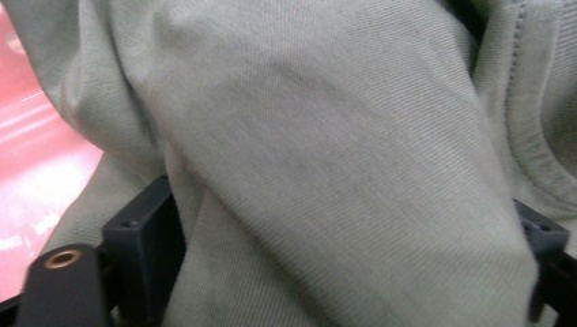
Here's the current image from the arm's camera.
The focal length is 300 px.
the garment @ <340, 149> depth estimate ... 5.0 cm
